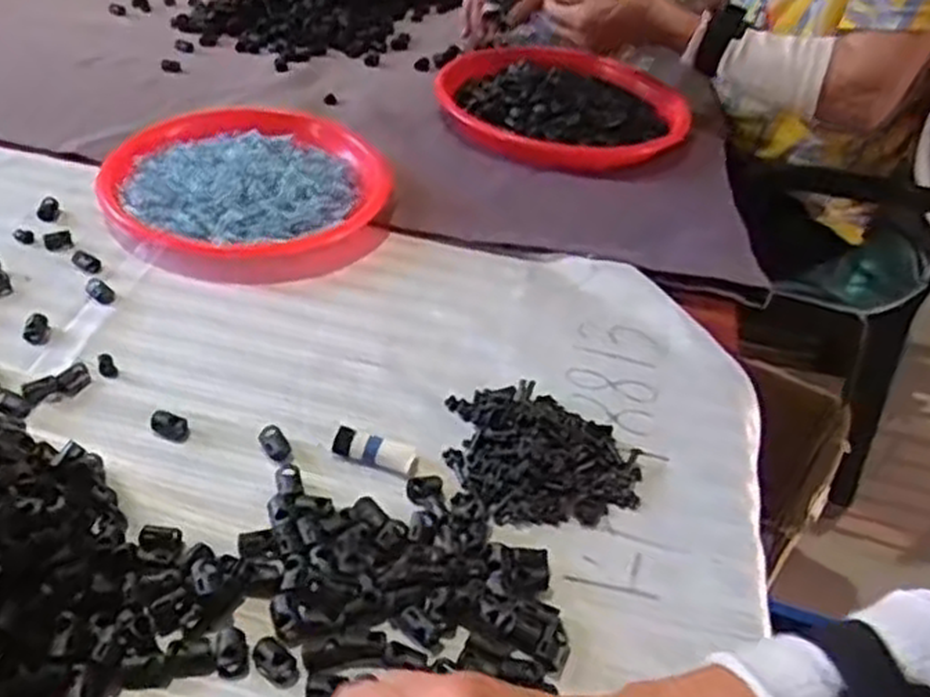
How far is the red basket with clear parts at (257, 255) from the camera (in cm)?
66.5
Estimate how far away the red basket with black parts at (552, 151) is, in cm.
80.2
